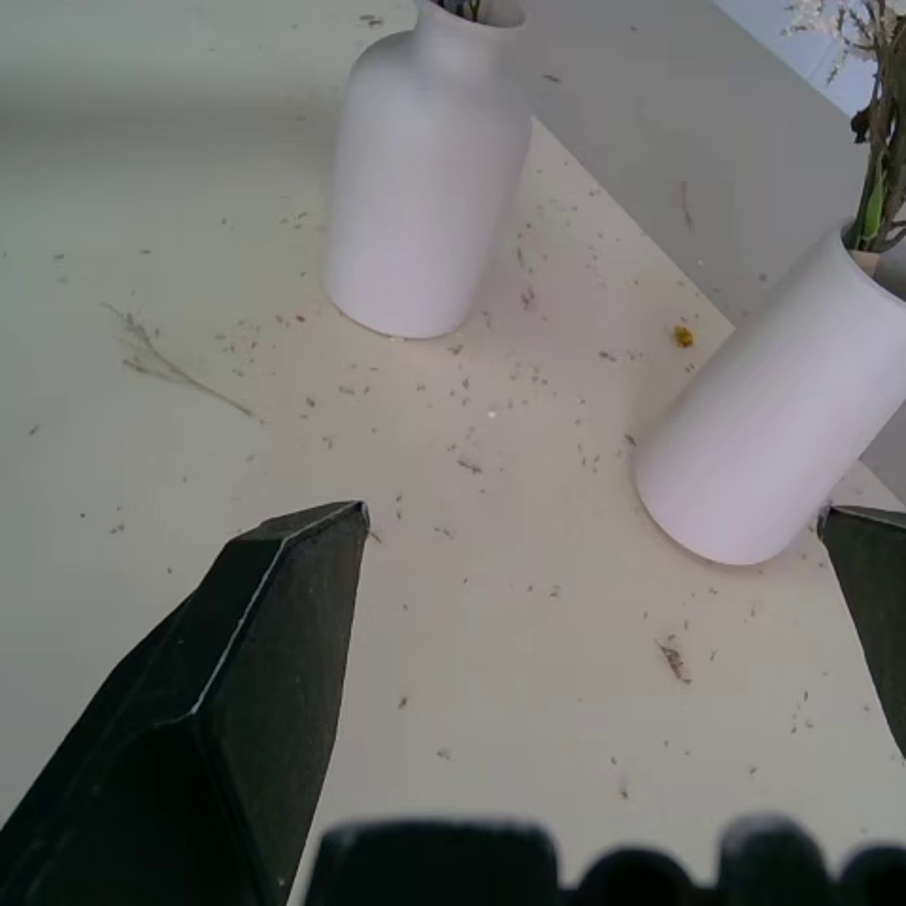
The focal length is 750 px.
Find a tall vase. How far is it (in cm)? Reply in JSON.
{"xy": [436, 117], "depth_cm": 27.4}
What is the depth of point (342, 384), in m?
0.322
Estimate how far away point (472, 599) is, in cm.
27.9
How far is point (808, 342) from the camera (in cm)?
25.9
